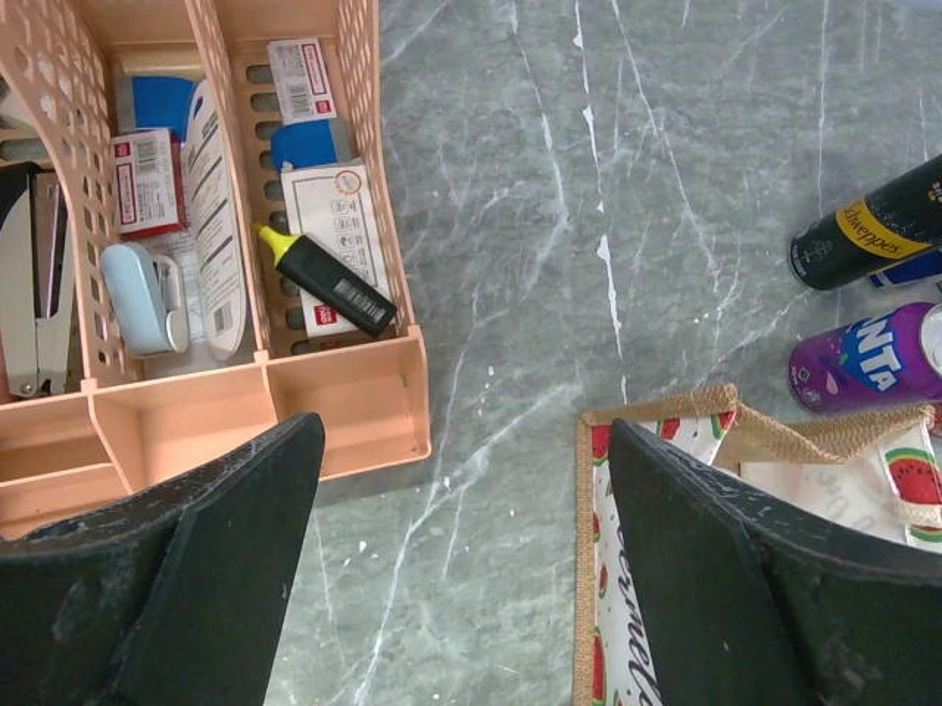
- The black can at 888,227, relative to the gripper: left side or right side?
A) left
B) right
- B) right
- Along the approach axis, how far is the highlighter at 302,261 ahead of the jaws?
A) 0.10 m
B) 0.18 m
- B) 0.18 m
- Let me know the depth of the purple can at 880,361.
A) 0.59 m
B) 0.37 m
- B) 0.37 m
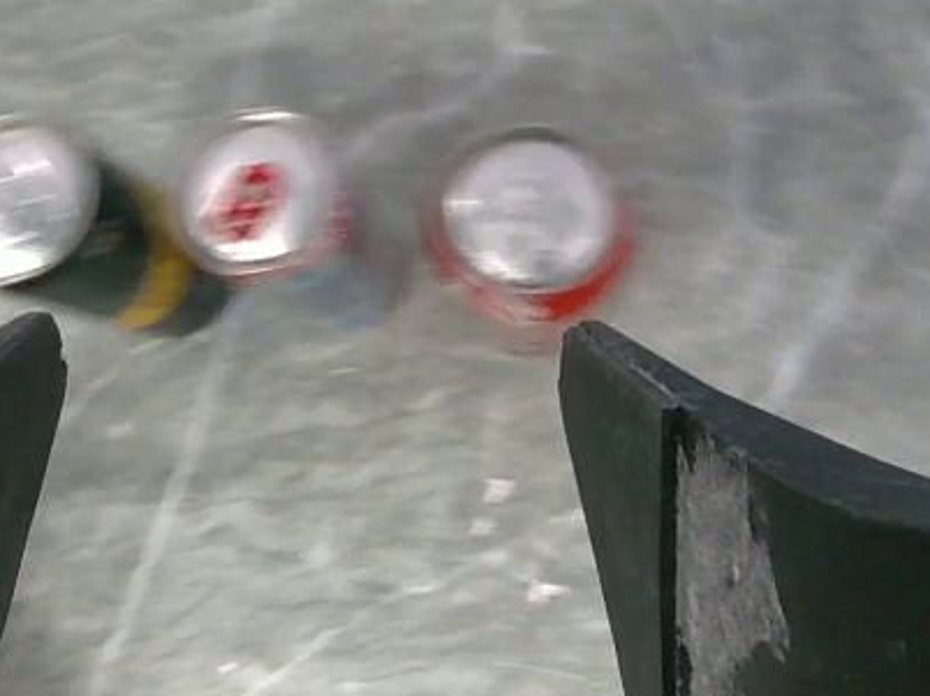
- The black can at 38,213, relative to the gripper: left side or right side?
A) left
B) right
- A) left
- Along the approach axis, how far is the red-topped can at 526,218 ahead of the jaws?
A) 0.09 m
B) 0.19 m
- A) 0.09 m
- Let me know the depth of the black can at 38,213.
A) 0.58 m
B) 0.27 m
- B) 0.27 m
